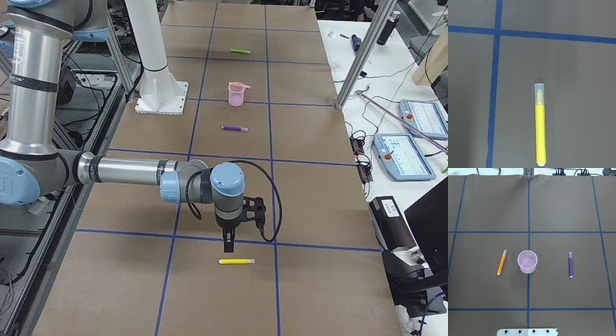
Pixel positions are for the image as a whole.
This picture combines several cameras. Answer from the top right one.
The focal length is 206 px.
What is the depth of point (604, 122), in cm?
35.1
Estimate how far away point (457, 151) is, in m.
0.334
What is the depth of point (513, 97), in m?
0.341
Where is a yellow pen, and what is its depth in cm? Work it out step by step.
Position in the image: (540, 124)
Edges: (539, 83), (541, 166)
Span in the image = sqrt((541 - 539)**2 + (166 - 83)**2) = 83 px
Actual span ~ 13.7 cm
Depth = focal length * actual span / span in the image = 206 * 13.7 / 83 = 34.0 cm
